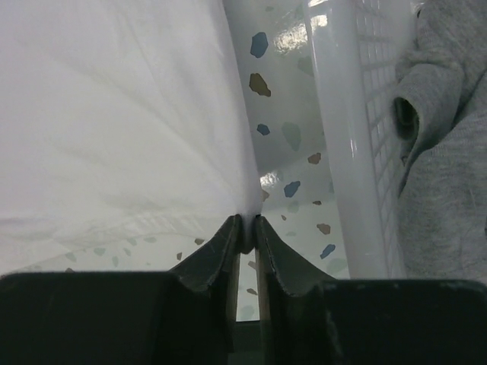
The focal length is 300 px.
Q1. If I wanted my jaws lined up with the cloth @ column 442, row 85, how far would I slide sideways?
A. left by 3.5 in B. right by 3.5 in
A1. B. right by 3.5 in

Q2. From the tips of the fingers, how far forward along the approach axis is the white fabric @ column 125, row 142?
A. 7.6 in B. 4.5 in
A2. B. 4.5 in

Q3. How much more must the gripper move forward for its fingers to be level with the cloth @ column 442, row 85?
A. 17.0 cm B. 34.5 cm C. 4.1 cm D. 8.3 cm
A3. C. 4.1 cm

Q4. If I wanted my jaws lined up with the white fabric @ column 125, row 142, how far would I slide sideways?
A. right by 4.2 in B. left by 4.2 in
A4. B. left by 4.2 in

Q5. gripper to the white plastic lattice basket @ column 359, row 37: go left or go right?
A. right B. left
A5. A. right

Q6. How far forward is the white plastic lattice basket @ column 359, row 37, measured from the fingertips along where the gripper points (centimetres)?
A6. 1.9 cm

